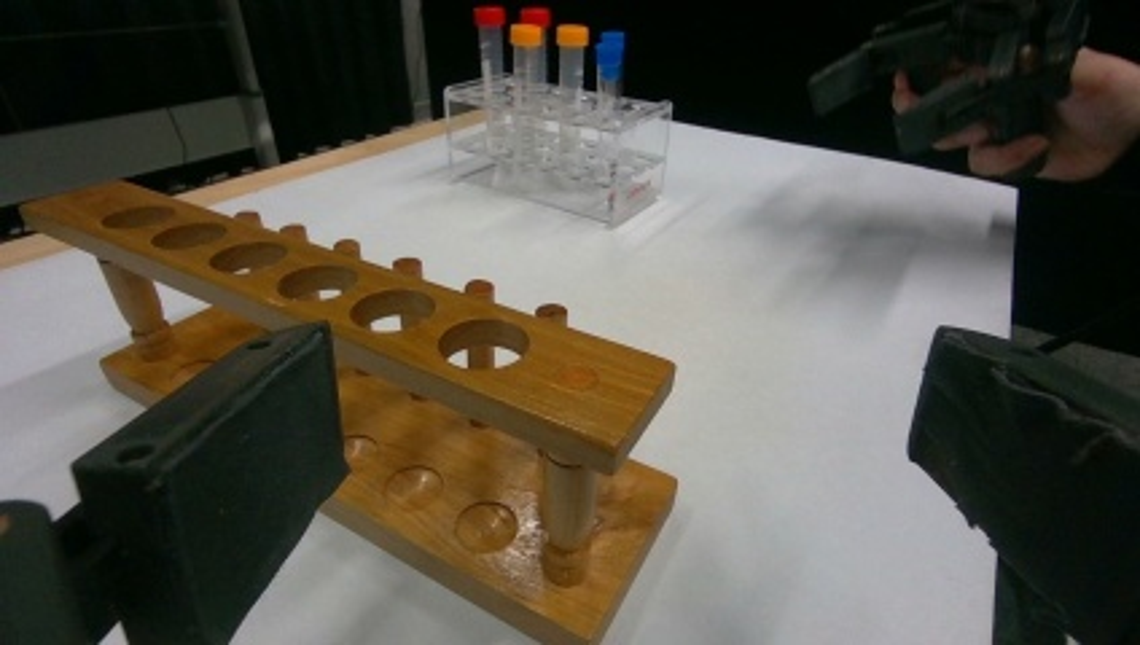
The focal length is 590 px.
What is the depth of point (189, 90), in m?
1.847
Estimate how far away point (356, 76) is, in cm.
238.0
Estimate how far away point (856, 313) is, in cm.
32.7
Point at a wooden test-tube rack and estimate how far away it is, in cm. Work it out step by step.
Position in the image: (496, 490)
Opposite edges: (43, 199), (658, 530)
Apparent size = sqrt((658 - 43)^2 + (530 - 199)^2) = 698 px
True size: about 25.0 cm
Depth = focal length * true size / apparent size = 590 * 25.0 / 698 = 21.1 cm
